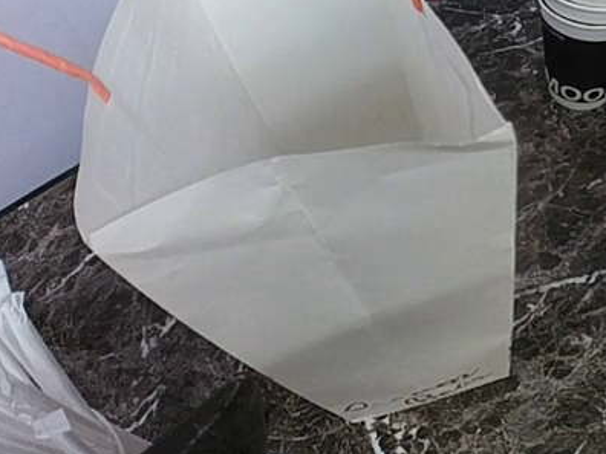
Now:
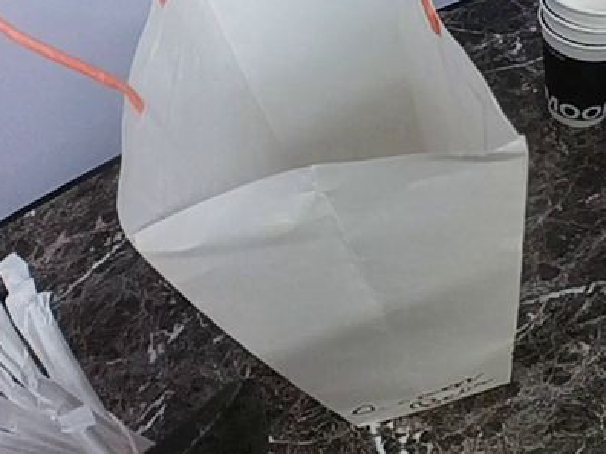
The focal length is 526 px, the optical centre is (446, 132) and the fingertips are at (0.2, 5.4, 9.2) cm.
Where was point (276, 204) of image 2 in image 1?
[239, 200]
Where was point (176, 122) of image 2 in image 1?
[149, 112]
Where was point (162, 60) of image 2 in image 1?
[134, 46]
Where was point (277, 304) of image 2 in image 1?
[252, 305]
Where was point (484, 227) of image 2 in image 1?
[471, 221]
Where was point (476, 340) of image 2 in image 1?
[469, 336]
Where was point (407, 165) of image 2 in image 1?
[381, 156]
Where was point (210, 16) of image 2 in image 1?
out of view
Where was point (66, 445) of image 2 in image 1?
[49, 449]
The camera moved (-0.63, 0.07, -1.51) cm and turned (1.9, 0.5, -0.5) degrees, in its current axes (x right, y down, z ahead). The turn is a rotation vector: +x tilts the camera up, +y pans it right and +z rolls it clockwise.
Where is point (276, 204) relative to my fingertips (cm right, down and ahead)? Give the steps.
In image 1: (239, 200)
Lens distortion: too large to triangulate
Depth by eye ~ 13.6 cm
Right of the camera ~ -4.6 cm
Down from the camera ~ 1.9 cm
From the fingertips = (right, down, depth) - fingertips = (-4.6, 1.9, 13.6) - (0.2, 5.4, 9.2) = (-4.8, -3.5, 4.4) cm
Between the fingers? no
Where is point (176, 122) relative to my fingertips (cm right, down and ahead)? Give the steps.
In image 1: (149, 112)
Lens distortion: too large to triangulate
Depth by eye ~ 19.3 cm
Right of the camera ~ -10.9 cm
Down from the camera ~ -0.4 cm
From the fingertips = (right, down, depth) - fingertips = (-10.9, -0.4, 19.3) - (0.2, 5.4, 9.2) = (-11.1, -5.8, 10.1) cm
Between the fingers? no
